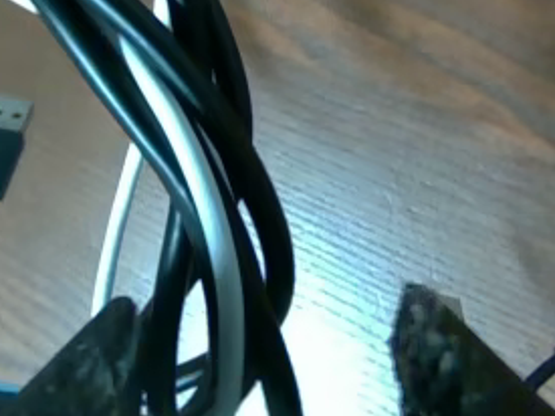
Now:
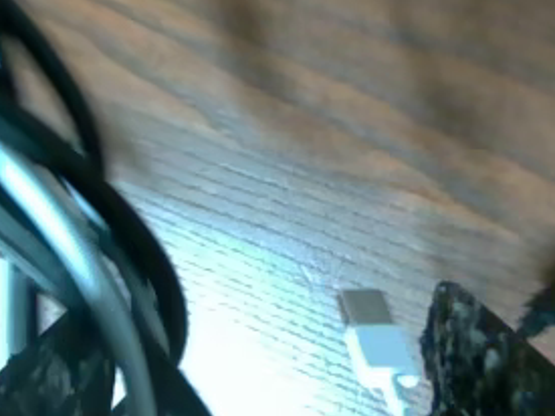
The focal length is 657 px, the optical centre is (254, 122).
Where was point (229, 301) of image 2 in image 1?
[313, 219]
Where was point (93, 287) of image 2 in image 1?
moved
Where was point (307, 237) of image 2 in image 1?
[390, 162]
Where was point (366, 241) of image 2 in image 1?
[446, 168]
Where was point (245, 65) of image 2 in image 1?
[341, 0]
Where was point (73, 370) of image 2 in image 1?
on the gripper
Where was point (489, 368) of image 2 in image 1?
on the gripper
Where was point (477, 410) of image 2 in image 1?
on the gripper
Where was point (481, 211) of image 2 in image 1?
out of view
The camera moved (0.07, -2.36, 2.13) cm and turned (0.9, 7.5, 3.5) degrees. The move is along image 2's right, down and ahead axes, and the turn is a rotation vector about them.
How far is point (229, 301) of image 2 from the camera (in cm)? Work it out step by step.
Same point in image 1: (313, 219)
Lens distortion: small
Without the rotation = (313, 219) rotated by (-0.9, -7.5, -3.5) degrees = (233, 228)
Disparity in y = 228 - 301 = -73 px
Pixels from centre = 228 - 122 = 106 px
Depth = (focal length × move down - pixels from centre × move ahead) / disparity = (657 × (-2.36) - 106 × 2.13) / (-73) = (-1550.52 - 225.78) / (-73) = -1776.3 / (-73) = 24.3 cm
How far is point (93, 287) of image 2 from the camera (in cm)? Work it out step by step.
Same point in image 1: it moved, so can't triangulate
Depth ≈ 8.9 cm
